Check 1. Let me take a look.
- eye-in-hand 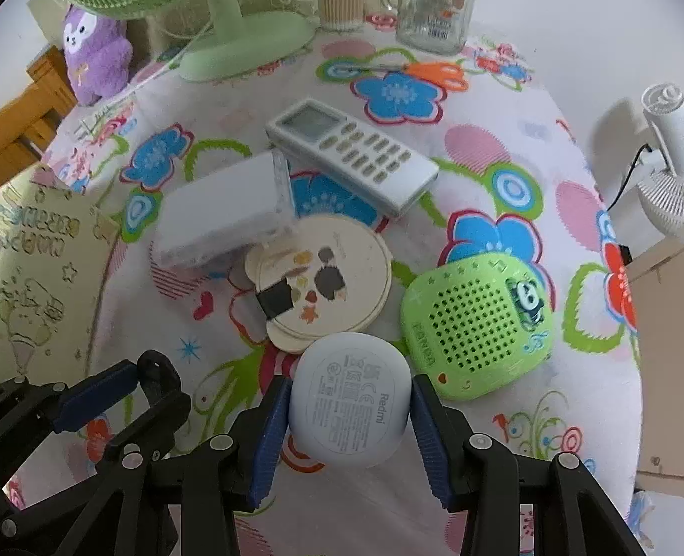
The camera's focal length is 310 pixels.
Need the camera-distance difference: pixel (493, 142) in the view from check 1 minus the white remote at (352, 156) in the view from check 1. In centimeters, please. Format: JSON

{"estimate_cm": 2.7}

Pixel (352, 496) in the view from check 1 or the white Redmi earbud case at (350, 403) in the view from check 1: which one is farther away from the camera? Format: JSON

{"estimate": "pixel (352, 496) in the view from check 1"}

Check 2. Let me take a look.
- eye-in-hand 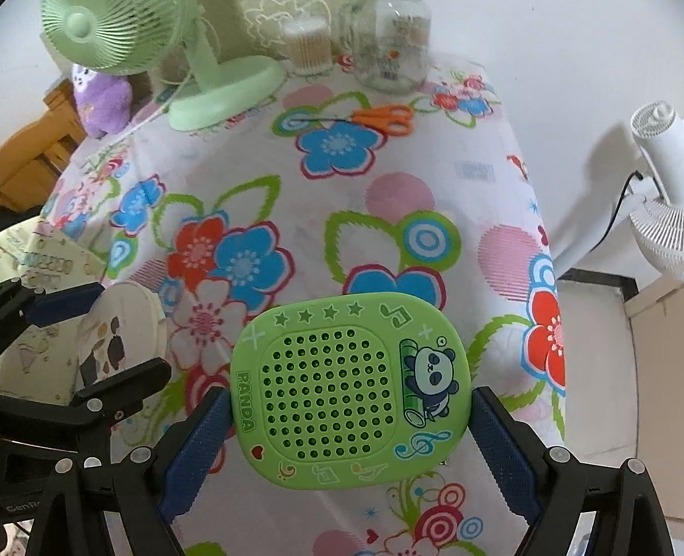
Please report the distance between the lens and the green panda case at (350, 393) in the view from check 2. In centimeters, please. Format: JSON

{"estimate_cm": 10.3}

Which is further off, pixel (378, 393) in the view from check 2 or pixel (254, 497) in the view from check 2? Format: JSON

{"estimate": "pixel (254, 497) in the view from check 2"}

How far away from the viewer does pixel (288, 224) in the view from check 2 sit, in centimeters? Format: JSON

{"estimate_cm": 23.2}

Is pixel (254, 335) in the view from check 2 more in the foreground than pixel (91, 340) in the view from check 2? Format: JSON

{"estimate": true}

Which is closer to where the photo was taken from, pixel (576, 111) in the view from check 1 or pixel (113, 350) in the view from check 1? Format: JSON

{"estimate": "pixel (113, 350) in the view from check 1"}

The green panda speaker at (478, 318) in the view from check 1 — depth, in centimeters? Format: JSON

{"estimate_cm": 15.2}

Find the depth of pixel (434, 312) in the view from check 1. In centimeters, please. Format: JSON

{"estimate_cm": 15.2}

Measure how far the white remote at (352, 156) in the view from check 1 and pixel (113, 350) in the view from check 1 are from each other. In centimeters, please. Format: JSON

{"estimate_cm": 20.3}

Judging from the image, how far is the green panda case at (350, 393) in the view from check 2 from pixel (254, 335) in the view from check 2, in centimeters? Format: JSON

{"estimate_cm": 4.2}

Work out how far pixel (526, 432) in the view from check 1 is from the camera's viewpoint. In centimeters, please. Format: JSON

{"estimate_cm": 13.2}

